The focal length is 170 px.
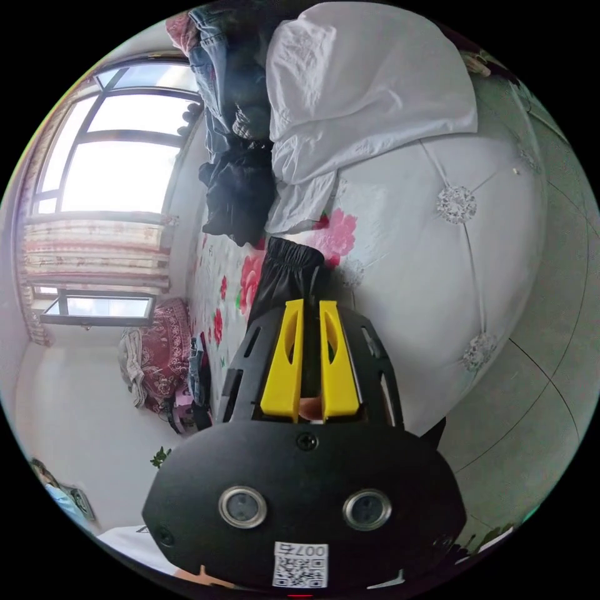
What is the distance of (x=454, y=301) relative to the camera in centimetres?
9.5

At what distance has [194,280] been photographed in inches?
51.03

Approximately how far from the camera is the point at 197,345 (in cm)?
77.6

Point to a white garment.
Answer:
(356, 94)

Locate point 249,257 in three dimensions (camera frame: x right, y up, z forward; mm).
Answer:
(-117, 110, 376)

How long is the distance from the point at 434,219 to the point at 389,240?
1.71 inches

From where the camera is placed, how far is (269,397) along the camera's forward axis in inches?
2.48

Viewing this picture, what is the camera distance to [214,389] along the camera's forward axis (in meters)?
0.688

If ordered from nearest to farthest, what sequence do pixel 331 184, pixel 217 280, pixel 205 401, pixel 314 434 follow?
1. pixel 314 434
2. pixel 331 184
3. pixel 217 280
4. pixel 205 401

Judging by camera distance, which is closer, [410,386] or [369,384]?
[369,384]

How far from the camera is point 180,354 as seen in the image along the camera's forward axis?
1173 mm

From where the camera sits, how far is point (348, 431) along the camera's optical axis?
4.6 centimetres

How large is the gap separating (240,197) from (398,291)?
0.314 m

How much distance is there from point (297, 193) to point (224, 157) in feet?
0.761

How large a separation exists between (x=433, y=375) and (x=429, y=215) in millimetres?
123

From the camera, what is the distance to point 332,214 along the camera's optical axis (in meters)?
0.191

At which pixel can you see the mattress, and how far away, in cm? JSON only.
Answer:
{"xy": [450, 262], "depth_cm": 9.7}

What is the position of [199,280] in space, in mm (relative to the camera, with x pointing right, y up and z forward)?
(-708, 178, 1087)

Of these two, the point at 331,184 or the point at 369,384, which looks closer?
the point at 369,384

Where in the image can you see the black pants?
(289, 275)
